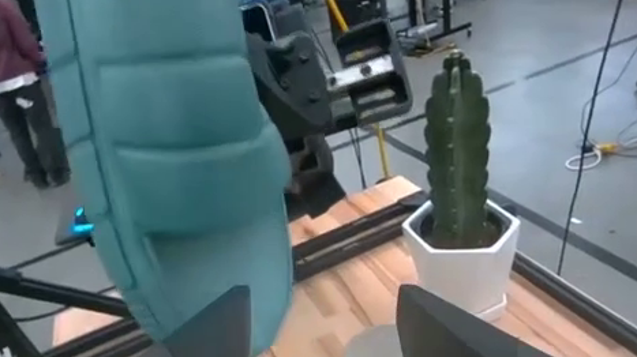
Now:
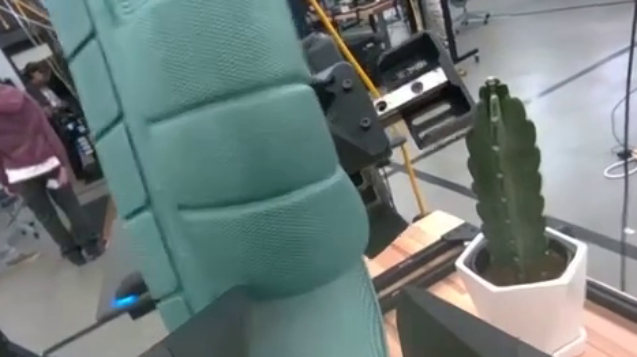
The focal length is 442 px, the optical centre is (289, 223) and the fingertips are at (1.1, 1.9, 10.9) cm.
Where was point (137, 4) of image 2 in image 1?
out of view
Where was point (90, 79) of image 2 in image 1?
[52, 14]
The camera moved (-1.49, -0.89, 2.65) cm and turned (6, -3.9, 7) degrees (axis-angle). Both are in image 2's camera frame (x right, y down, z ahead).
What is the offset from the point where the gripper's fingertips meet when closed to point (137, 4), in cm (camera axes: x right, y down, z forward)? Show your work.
In image 1: out of view, so can't triangulate
Depth by eye ≈ 10.8 cm
Right of the camera = (x - centre x) * depth / focal length = (137 - 289) * 10.8 / 442 = -3.7 cm
Down from the camera = (y - centre y) * depth / focal length = (4 - 223) * 10.8 / 442 = -5.4 cm
Offset = (right, down, depth) - fingertips = (-3.7, -5.4, 10.8) - (1.1, 1.9, 10.9) = (-4.8, -7.3, -0.1) cm
Between the fingers? no
